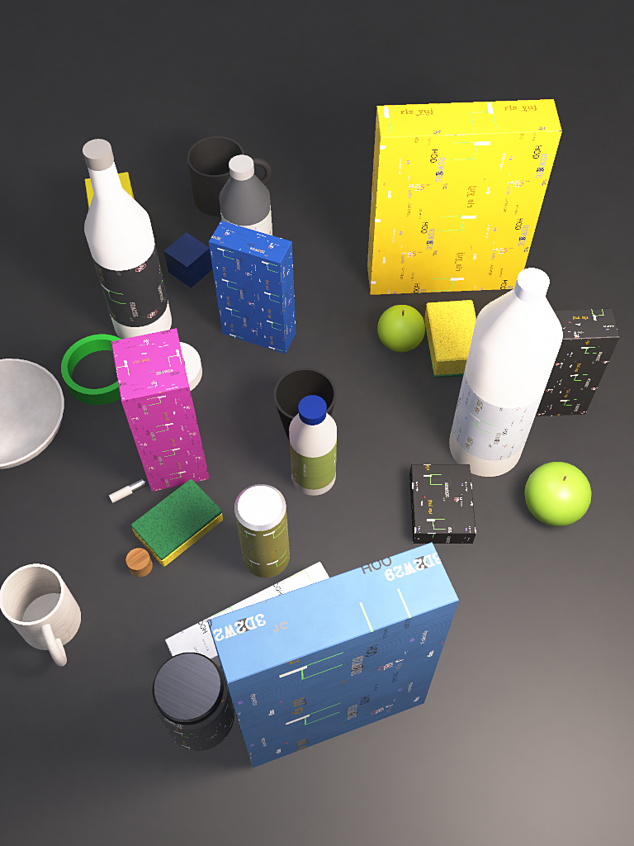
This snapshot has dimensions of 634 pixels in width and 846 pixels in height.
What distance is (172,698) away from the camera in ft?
2.93

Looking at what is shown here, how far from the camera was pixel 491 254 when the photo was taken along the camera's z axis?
1.23 meters

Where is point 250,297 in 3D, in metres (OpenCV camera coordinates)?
(-0.081, -0.153, 1.159)

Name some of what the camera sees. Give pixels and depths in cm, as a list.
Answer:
- box (457,193): 113.0 cm
- battery (127,491): 112.4 cm

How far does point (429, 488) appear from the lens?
1.10 m

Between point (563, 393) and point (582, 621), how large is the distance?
0.27m

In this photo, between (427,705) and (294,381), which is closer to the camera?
(427,705)

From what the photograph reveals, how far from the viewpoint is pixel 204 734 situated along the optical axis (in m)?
0.92

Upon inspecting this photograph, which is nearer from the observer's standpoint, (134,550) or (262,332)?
(134,550)

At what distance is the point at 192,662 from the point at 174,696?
0.04 m

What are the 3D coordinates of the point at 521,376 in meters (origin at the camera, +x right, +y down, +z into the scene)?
(0.205, -0.047, 0.958)

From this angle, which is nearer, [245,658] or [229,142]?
[245,658]

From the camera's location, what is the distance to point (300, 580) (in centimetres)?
103.7

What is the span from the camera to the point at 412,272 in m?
1.25

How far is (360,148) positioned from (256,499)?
678 millimetres

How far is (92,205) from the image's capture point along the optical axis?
3.503 feet

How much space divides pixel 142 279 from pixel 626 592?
665 mm

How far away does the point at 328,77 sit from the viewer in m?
1.51
